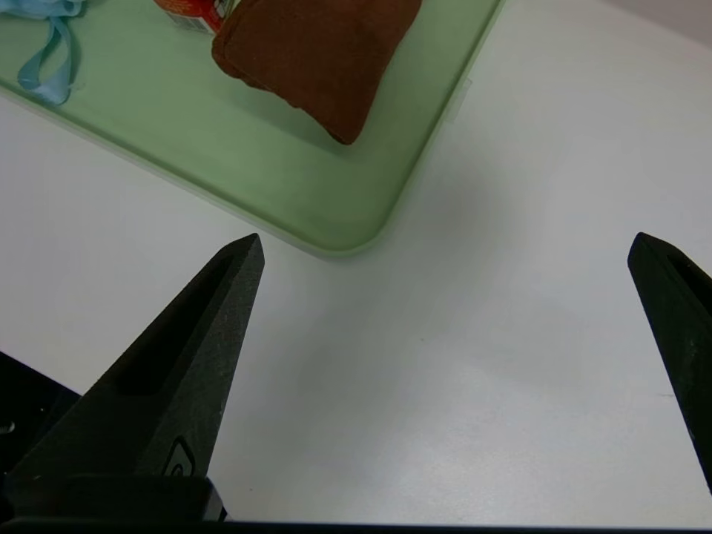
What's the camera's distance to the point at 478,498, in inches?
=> 10.8
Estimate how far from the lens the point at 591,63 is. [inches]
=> 11.4
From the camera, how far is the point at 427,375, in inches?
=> 11.2
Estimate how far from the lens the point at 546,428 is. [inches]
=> 10.7
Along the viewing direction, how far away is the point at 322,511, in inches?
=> 11.1
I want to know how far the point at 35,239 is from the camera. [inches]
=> 12.5
